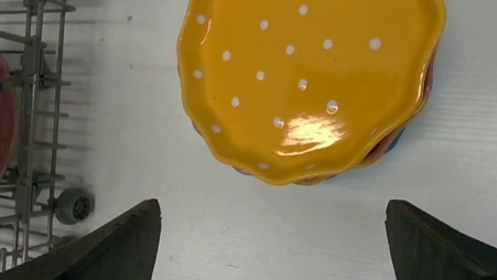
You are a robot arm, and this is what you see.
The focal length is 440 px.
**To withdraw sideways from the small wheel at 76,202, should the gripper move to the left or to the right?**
right

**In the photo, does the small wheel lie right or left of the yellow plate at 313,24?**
left

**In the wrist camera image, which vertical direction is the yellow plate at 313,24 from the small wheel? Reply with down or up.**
up

